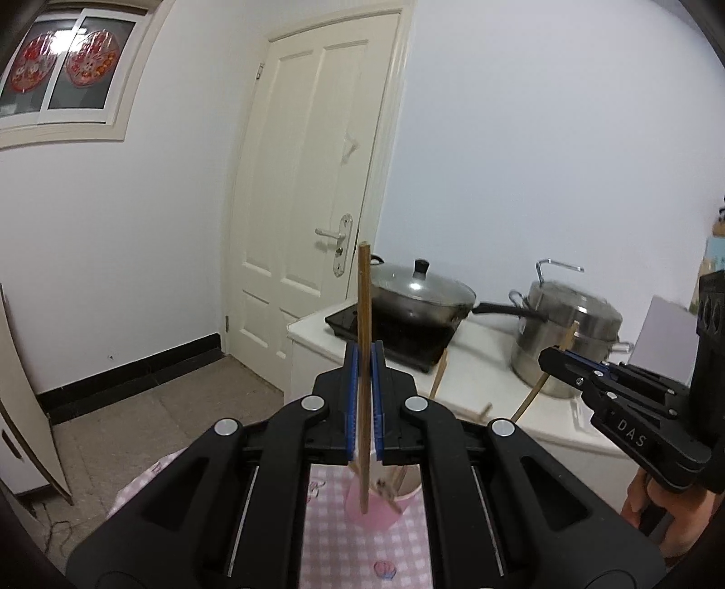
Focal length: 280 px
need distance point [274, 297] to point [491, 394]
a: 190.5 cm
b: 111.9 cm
b

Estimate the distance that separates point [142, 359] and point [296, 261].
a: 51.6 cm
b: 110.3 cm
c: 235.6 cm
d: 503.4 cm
b

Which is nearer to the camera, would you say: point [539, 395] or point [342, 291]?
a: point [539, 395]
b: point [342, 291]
a

